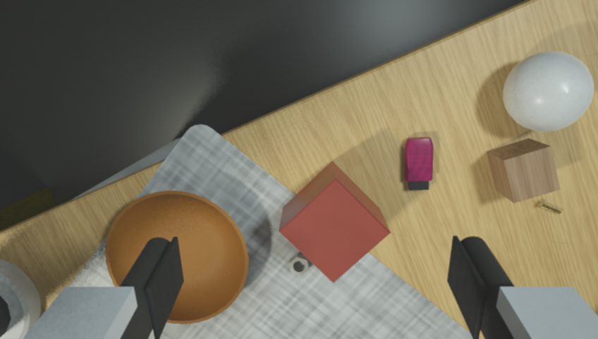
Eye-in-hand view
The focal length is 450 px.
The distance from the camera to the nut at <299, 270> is 0.403m.
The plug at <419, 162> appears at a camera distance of 0.371m.
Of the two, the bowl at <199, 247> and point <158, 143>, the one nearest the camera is the bowl at <199, 247>.
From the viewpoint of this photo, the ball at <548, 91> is 0.311m away.
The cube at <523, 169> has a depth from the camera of 0.345m.
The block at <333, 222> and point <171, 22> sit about 0.813m from each other.
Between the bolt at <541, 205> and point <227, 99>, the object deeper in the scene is point <227, 99>.
